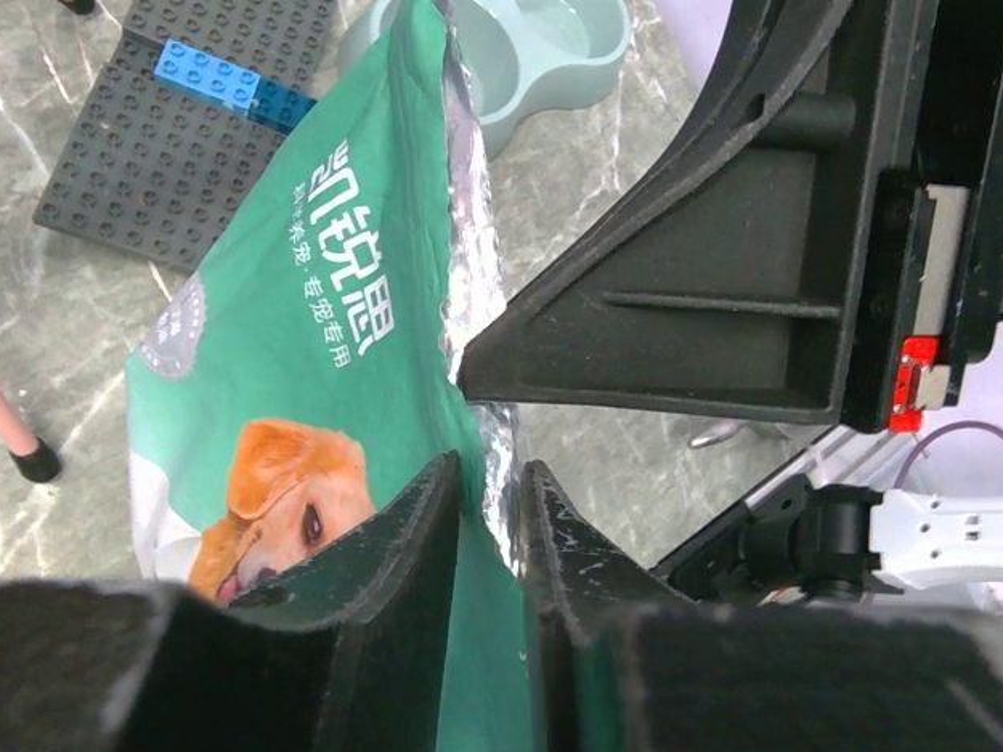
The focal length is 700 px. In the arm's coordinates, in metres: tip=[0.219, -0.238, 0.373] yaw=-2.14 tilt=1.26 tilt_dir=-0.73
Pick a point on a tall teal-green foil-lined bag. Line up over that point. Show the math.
Tall teal-green foil-lined bag: pixel (296, 359)
Spot straight below the gripper: (489, 470)
Gap right in the picture ≈ -0.032 m
Gap up in the picture ≈ 0.043 m
Picture right, in the arm's axes = (cos(yaw), sin(yaw)) = (cos(-2.14), sin(-2.14)) = (-0.539, -0.842)
Picture up, in the arm's axes = (-sin(yaw), cos(yaw)) = (0.842, -0.539)
Move = gap right × picture right + gap up × picture up = -0.032 × (-0.539, -0.842) + 0.043 × (0.842, -0.539) = (0.053, 0.004) m
New position = tip + move = (0.219, -0.238) + (0.053, 0.004) = (0.272, -0.234) m
Distance to move = √(0.053² + 0.004²) = 0.053 m
Lined up before the move (within 0.02 m)? 0.053 ≥ 0.02, so no
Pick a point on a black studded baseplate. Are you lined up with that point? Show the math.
Black studded baseplate: pixel (162, 161)
Spot straight below the gripper: (489, 470)
Gap right in the picture ≈ -0.100 m
Gap up in the picture ≈ 0.265 m
Picture right, in the arm's axes = (cos(yaw), sin(yaw)) = (cos(-2.14), sin(-2.14)) = (-0.539, -0.842)
Picture up, in the arm's axes = (-sin(yaw), cos(yaw)) = (0.842, -0.539)
Move = gap right × picture right + gap up × picture up = -0.100 × (-0.539, -0.842) + 0.265 × (0.842, -0.539) = (0.277, -0.059) m
New position = tip + move = (0.219, -0.238) + (0.277, -0.059) = (0.496, -0.297) m
Distance to move = √(0.277² + (-0.059)²) = 0.283 m
Lined up (within 0.02 m)? 0.283 ≥ 0.02, so no
